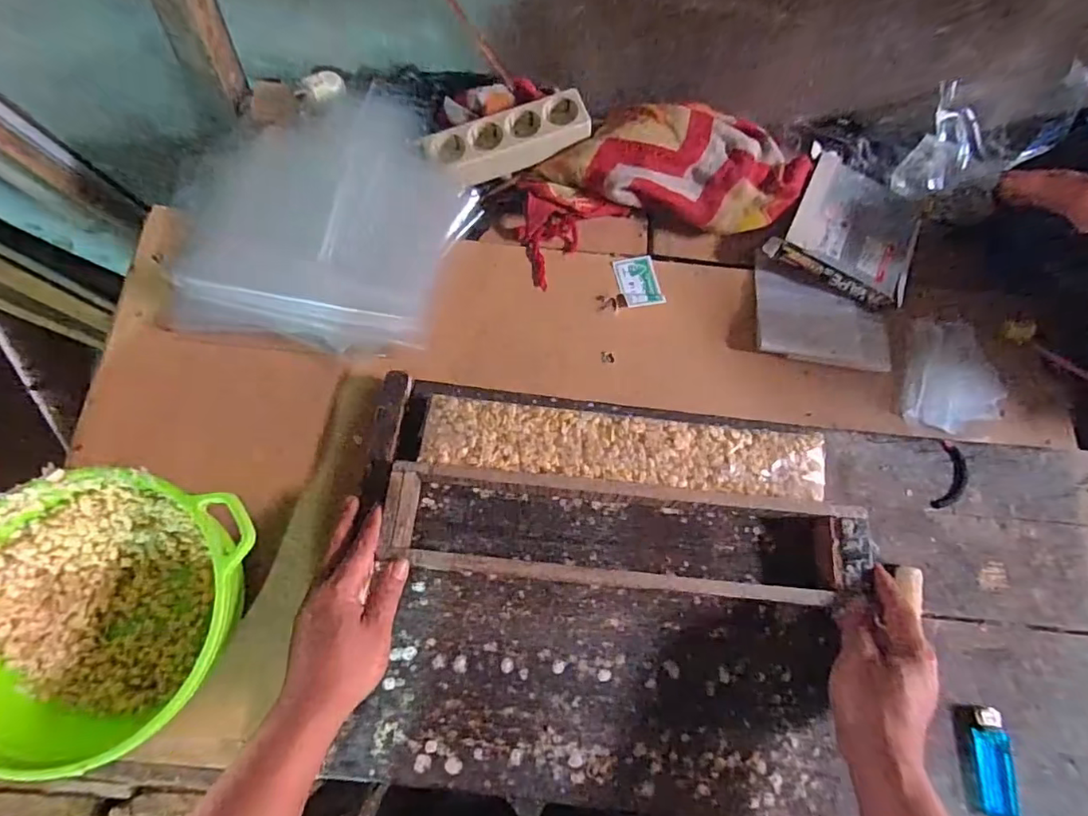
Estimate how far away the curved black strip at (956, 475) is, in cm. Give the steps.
Edge pixels: (951, 443), (938, 510)
Actual span ≈ 6.7 cm
Apparent span = √((951 - 938)² + (510 - 443)²) = 68 px
Focal length ≈ 540 px
Distance from the camera = focal length · actual span / apparent span = 540 · 6.7 / 68 = 53.2 cm
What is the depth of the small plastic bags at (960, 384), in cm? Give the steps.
Edge pixels: (953, 321), (953, 436)
Actual span ≈ 12.7 cm
Apparent span = 436 - 321 = 115 px
Distance from the camera = focal length · actual span / apparent span = 540 · 12.7 / 115 = 59.6 cm
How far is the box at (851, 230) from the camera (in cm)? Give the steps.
Edge pixels: (797, 204), (908, 272)
Actual span ≈ 14.9 cm
Apparent span = √((908 - 797)² + (272 - 204)²) = 130 px
Distance from the camera = focal length · actual span / apparent span = 540 · 14.9 / 130 = 61.9 cm
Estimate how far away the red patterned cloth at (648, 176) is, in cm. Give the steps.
Edge pixels: (516, 236), (809, 157)
Actual span ≈ 34.4 cm
Apparent span = √((809 - 516)² + (236 - 157)²) = 303 px
Distance from the camera = focal length · actual span / apparent span = 540 · 34.4 / 303 = 61.3 cm
